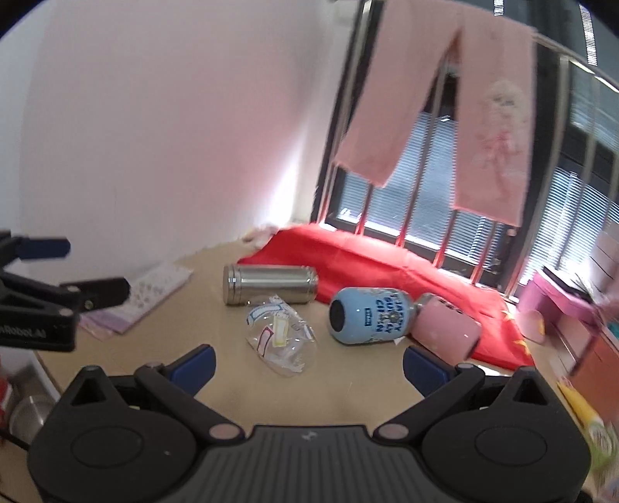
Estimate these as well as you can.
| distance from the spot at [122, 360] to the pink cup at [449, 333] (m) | 0.445 |
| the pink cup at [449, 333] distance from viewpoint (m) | 0.389 |
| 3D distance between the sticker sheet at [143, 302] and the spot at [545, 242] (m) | 1.061 |
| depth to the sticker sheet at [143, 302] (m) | 0.387 |
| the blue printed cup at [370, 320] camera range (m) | 0.377 |
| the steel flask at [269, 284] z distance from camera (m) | 0.447 |
